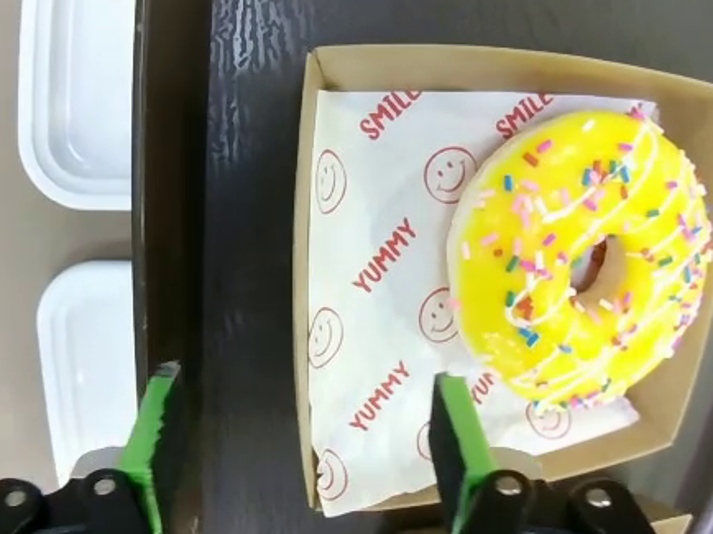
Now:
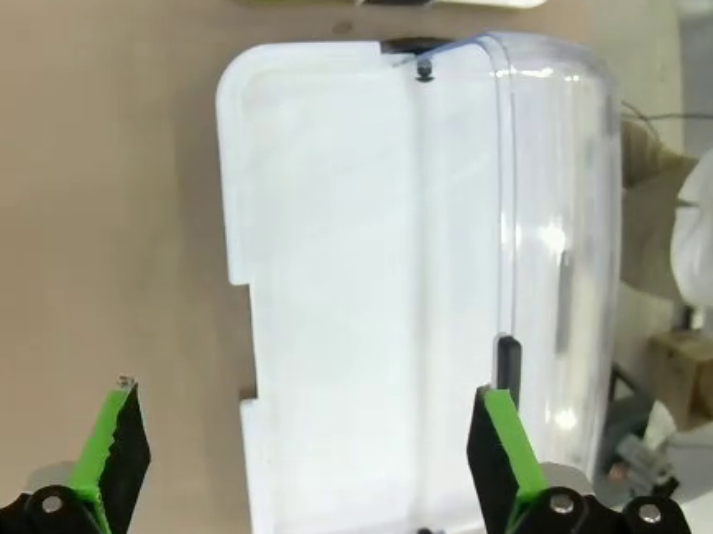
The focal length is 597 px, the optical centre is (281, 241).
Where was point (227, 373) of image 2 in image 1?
out of view
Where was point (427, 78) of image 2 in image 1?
hidden
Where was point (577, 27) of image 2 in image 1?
hidden
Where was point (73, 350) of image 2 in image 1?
out of view
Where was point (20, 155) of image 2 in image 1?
out of view
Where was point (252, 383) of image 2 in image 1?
out of view
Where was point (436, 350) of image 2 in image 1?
out of view
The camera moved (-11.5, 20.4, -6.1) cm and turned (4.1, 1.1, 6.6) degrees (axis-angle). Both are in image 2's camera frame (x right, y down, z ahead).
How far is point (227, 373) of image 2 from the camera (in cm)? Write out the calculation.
Same point in image 1: out of view, so can't triangulate
Depth ≈ 49.1 cm
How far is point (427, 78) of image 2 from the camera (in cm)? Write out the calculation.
Same point in image 1: hidden, so can't triangulate
Depth ≈ 42.3 cm
